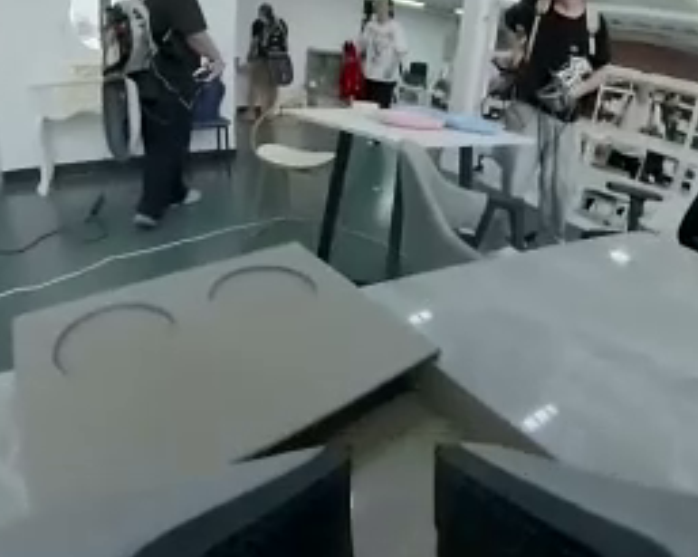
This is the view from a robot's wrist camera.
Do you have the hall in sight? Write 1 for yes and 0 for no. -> 1
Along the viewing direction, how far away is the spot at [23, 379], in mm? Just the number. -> 207
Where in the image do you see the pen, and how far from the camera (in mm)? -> Pen not found
